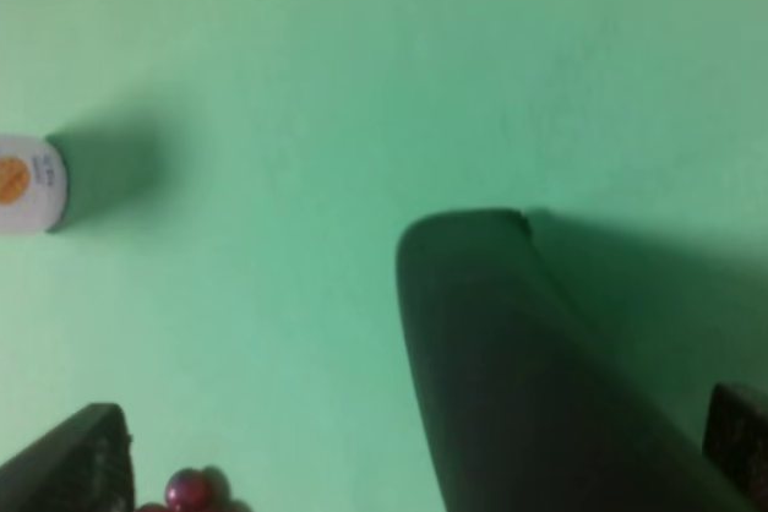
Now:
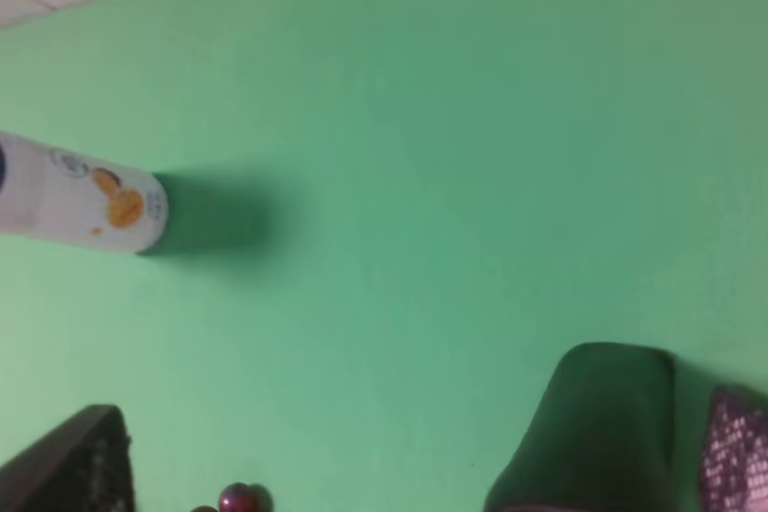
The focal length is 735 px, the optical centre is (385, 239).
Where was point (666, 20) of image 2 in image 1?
out of view
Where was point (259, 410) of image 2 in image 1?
[196, 380]
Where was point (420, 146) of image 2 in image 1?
[305, 15]
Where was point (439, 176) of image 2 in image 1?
[332, 47]
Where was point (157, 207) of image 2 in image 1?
[48, 172]
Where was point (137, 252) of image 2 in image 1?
[46, 230]
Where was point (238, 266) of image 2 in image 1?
[144, 219]
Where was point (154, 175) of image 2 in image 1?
[46, 138]
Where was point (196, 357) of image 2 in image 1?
[124, 333]
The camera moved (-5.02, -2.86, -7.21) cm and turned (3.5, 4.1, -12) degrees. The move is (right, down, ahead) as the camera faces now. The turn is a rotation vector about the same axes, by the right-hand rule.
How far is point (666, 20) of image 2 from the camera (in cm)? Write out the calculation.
In image 1: out of view, so can't triangulate
Depth by eye ≈ 30.0 cm
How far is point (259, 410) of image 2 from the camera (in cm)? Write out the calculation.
In image 1: (196, 380)
Lens distortion: small
Without the rotation = (196, 380) rotated by (-3.5, -4.1, 12) degrees = (105, 381)
Shift in x = 105 - 259 = -154 px
Pixels from centre = 105 - 385 = -280 px
Depth = (focal length · move right - pixels from centre · move ahead) / shift = (735 · (-5.02) - (-280) · (-7.21)) / (-154) = (-3689.7 - 2018.8) / (-154) = -5708.5 / (-154) = 37.1 cm
